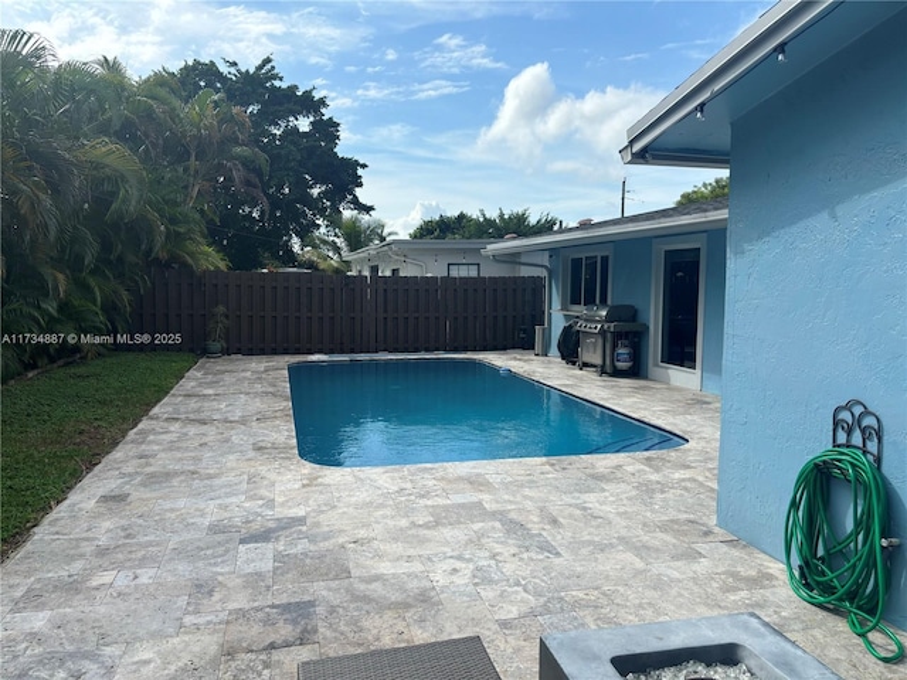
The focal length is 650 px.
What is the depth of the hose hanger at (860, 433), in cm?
318.9
